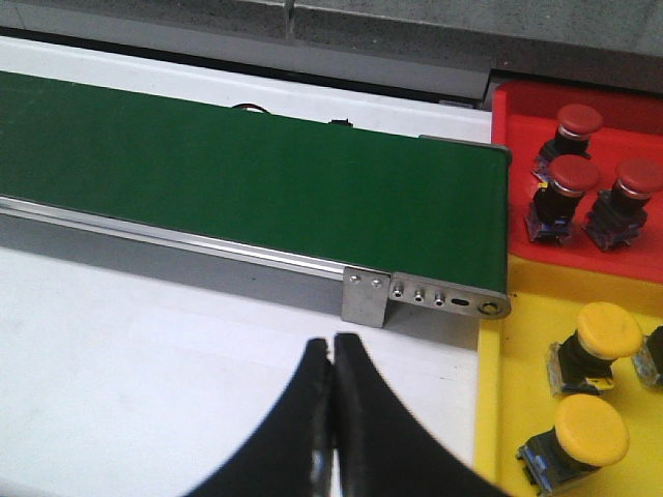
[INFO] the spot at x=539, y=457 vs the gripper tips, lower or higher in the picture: lower
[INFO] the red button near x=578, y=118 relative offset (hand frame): right: 21.2 centimetres, up: 1.0 centimetres and forward: 35.8 centimetres
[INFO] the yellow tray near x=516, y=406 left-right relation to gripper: right
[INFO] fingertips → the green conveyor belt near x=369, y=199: 28.4 centimetres
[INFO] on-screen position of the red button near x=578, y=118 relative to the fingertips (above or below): above
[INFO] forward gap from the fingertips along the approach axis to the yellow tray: 19.7 centimetres
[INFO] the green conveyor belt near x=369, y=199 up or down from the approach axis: down
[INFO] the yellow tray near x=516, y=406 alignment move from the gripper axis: right: 12.7 centimetres and down: 16.5 centimetres
